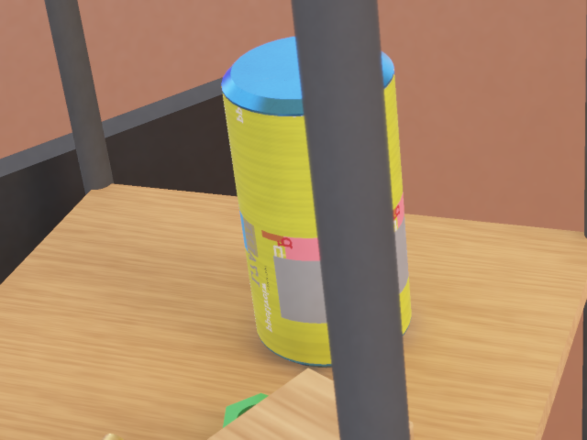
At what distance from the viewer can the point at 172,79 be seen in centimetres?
350.9

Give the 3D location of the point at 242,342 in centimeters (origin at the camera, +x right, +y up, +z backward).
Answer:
(-2.2, -5.2, -56.3)

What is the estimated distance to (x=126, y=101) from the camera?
342.2 centimetres

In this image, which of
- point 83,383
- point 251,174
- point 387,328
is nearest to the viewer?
point 387,328

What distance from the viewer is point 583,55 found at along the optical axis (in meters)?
3.373

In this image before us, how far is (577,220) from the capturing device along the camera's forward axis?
8.879ft

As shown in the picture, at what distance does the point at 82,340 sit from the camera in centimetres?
57.6

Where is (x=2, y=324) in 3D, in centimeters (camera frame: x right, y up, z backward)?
(-13.0, -4.7, -59.3)

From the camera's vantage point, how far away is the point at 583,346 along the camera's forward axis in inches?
25.10

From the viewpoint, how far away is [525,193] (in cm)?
281.8

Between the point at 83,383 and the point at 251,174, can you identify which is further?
the point at 83,383

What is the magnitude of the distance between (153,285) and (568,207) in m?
2.237

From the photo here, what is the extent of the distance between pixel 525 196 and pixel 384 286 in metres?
2.585

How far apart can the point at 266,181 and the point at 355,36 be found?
0.856ft

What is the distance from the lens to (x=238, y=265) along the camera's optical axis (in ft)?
2.018

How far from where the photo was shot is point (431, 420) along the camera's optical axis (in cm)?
50.7

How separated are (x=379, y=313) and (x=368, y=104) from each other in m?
0.047

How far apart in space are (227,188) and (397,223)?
11.15 inches

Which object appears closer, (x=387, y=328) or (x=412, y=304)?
(x=387, y=328)

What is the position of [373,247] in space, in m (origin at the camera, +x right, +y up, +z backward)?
(0.016, -0.006, -0.262)

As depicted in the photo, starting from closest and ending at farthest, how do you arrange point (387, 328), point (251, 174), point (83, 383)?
point (387, 328), point (251, 174), point (83, 383)

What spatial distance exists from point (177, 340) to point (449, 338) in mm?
116
